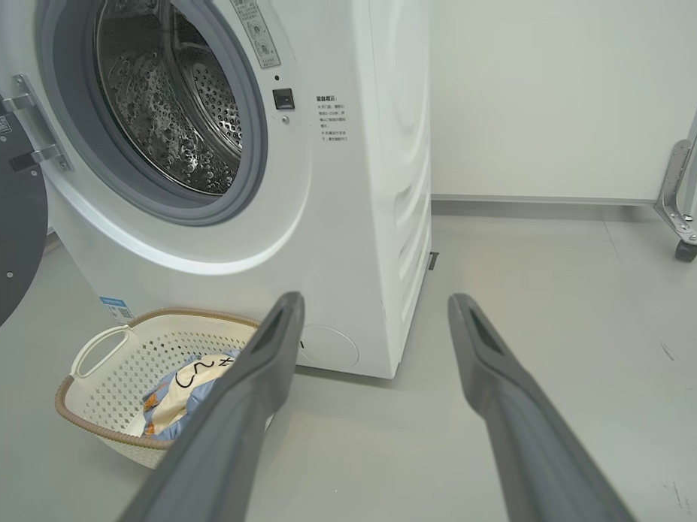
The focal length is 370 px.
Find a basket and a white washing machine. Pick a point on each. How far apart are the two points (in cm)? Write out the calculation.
Basket: at (169, 335), depth ≈ 64.0 cm
White washing machine: at (213, 121), depth ≈ 63.7 cm
Offset across the image ≈ 37.8 cm
Depth offset = 64.0 − 63.7 = 0.3 cm
Distance = √(offset across the image² + depth offset²) = √(37.8² + 0.3²) = 37.8 cm
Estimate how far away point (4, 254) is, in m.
0.47
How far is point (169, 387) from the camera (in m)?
0.56
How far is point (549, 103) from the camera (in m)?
0.82
